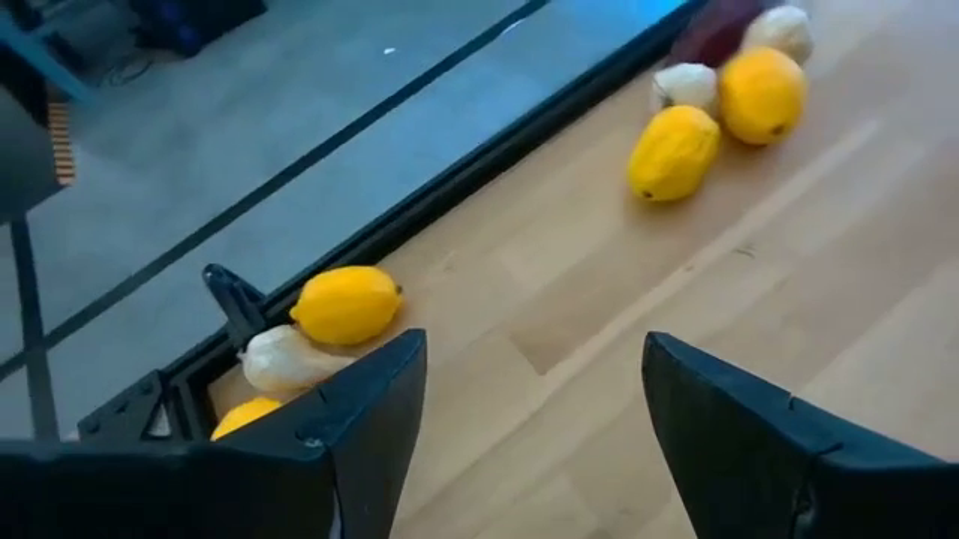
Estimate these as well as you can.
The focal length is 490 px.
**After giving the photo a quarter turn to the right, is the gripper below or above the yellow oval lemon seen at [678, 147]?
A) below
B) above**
B

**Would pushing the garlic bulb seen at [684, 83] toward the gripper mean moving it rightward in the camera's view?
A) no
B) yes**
A

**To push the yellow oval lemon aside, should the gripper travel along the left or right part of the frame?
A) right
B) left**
A

